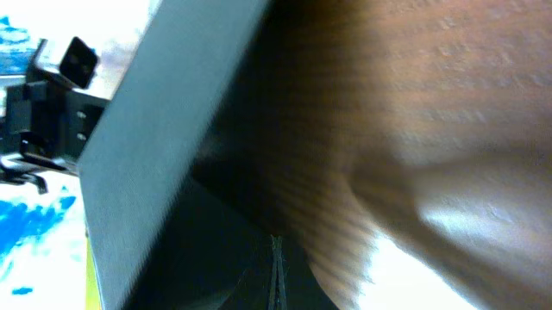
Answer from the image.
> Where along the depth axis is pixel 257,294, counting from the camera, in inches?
2.4
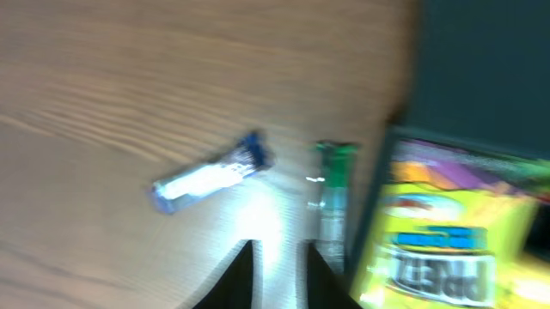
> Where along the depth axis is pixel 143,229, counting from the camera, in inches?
13.5
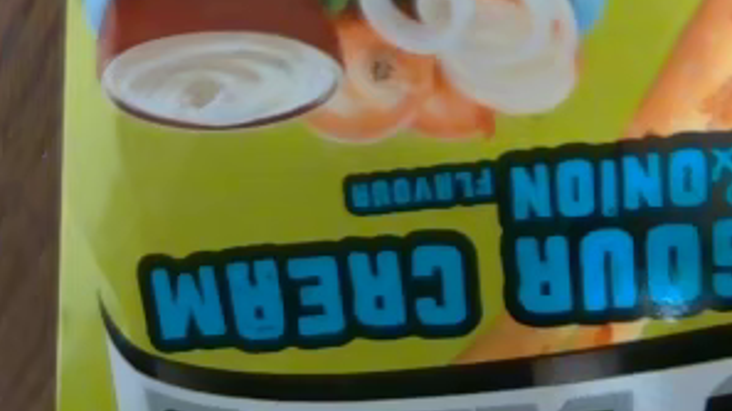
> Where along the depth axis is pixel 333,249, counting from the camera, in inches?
2.6
